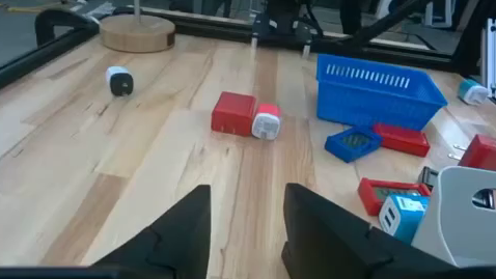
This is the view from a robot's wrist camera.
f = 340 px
Operator: If the red plug block @ (492,154) were moved to the opposite side of the gripper, would it then be to the left of the gripper from the camera's view?
Robot: yes
Operator: To set a sponge in the same half of the image as the red plug block @ (492,154), should the robot put it in the left or right half?
Robot: right
